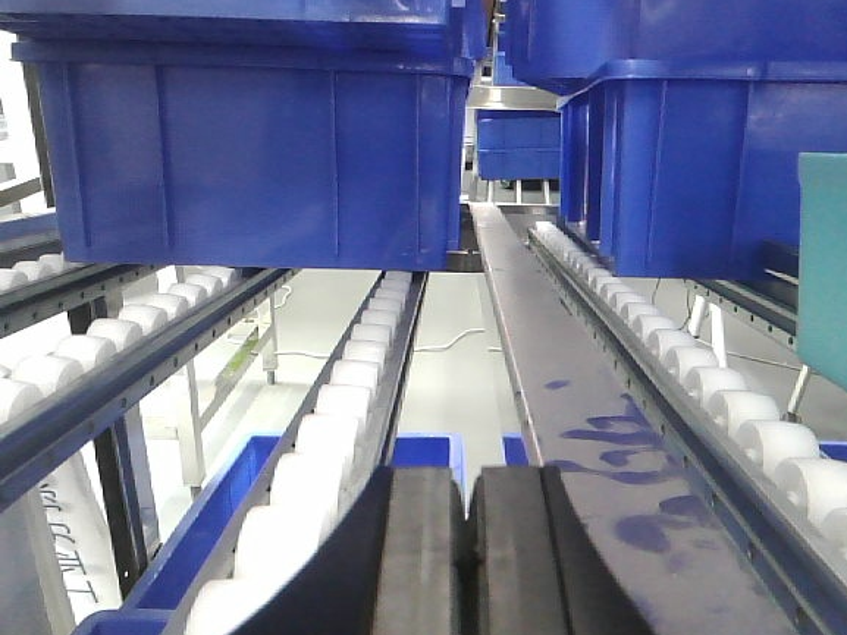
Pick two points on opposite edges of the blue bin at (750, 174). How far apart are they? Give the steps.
True size ≈ 16.3 cm
Edge pixels: (749, 277), (752, 65)
Size in pixels = √((752 - 749)² + (277 - 65)²) = 212 px
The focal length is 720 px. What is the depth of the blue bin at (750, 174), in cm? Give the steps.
Depth = focal length · true size / size in pixels = 720 · 16.3 / 212 = 55.4 cm
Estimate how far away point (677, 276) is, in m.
0.599
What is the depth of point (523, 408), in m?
0.305
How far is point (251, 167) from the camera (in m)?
0.579
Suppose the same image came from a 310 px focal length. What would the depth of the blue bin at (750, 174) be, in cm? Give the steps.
Depth = focal length · true size / size in pixels = 310 · 16.3 / 212 = 23.8 cm
